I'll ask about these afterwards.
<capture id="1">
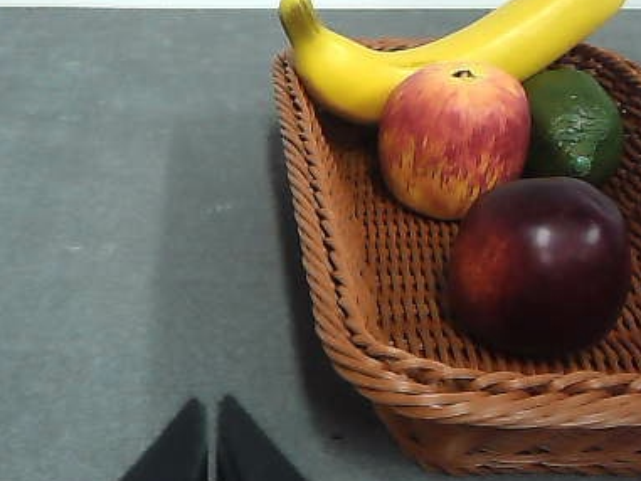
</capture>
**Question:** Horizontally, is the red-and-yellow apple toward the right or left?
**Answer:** right

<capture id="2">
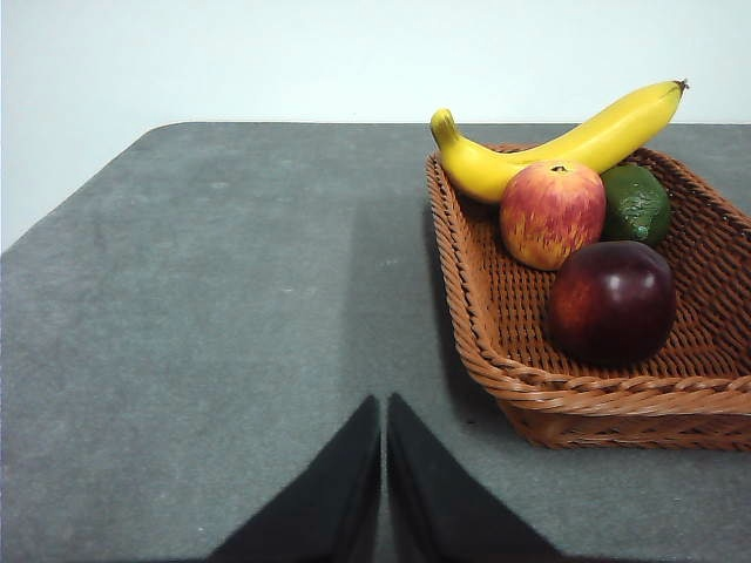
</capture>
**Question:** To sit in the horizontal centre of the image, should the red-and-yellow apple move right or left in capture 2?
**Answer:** left

